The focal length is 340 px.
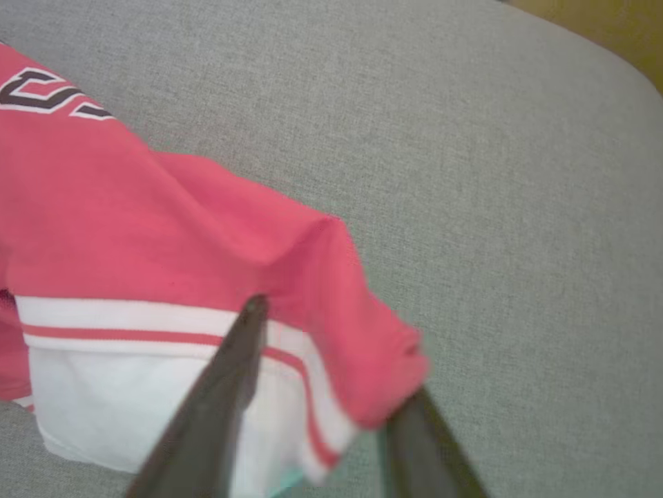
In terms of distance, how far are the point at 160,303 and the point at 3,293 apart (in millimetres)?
92

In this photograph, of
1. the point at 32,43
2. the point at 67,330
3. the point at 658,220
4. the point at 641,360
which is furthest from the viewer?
the point at 658,220

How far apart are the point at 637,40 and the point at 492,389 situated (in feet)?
1.401

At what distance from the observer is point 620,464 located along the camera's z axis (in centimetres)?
21.2

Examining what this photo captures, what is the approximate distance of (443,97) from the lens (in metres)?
0.248

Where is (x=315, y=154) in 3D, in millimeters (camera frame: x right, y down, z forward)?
(-10, -56, 209)

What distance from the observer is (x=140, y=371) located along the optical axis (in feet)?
0.398

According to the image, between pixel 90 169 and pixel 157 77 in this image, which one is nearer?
pixel 90 169

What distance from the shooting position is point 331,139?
8.46 inches

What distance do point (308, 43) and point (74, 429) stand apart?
25.2 centimetres

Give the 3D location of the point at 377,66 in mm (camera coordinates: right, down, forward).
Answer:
(30, -122, 242)

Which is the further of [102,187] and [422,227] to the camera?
[422,227]

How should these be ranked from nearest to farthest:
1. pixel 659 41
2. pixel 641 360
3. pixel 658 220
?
pixel 641 360, pixel 658 220, pixel 659 41

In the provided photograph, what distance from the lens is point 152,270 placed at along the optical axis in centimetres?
13.2

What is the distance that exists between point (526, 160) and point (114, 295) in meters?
0.265

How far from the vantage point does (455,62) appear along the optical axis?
0.263 metres

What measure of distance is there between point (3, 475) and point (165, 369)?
0.377ft

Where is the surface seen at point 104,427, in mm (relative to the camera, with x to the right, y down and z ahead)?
(-90, 71, 122)

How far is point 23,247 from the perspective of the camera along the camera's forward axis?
13.2 centimetres

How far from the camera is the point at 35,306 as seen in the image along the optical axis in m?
0.126

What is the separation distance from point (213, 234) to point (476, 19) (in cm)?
28.6

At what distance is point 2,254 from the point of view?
0.480 ft

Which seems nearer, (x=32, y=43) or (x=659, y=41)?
(x=32, y=43)
